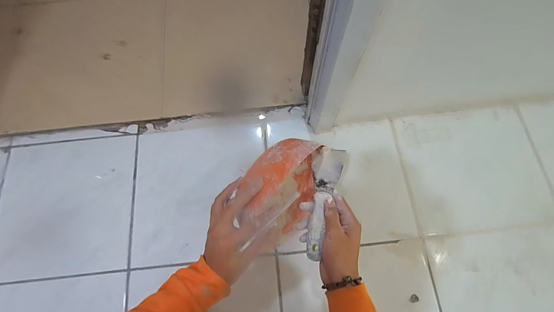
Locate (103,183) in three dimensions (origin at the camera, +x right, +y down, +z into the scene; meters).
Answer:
(-0.382, 0.059, 0.569)

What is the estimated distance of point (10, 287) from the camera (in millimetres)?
521

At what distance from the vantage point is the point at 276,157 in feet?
1.313

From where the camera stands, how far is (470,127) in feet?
1.922

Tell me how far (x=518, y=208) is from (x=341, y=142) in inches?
15.23

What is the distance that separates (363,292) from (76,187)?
0.601 m

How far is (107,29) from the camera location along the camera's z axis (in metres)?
0.758

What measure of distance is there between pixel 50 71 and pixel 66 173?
31.8 centimetres

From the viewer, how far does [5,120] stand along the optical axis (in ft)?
2.022

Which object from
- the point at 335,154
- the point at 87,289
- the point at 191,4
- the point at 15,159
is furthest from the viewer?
the point at 191,4

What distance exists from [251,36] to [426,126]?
1.773ft

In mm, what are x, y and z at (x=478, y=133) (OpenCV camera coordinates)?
(455, -52, 582)

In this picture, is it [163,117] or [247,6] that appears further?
[247,6]

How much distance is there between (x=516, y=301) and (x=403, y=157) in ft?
1.103

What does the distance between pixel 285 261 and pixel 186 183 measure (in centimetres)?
27.2

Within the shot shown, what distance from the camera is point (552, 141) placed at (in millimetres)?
573

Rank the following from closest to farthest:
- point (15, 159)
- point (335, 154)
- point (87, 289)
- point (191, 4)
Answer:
point (335, 154) < point (87, 289) < point (15, 159) < point (191, 4)

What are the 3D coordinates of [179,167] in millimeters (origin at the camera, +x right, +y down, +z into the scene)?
(-221, 26, 586)

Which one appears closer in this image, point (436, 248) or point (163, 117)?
point (436, 248)

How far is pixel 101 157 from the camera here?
1.940 feet

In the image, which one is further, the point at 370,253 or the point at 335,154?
the point at 370,253

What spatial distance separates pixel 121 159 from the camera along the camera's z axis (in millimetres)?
593

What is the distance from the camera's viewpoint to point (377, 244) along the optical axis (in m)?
0.532
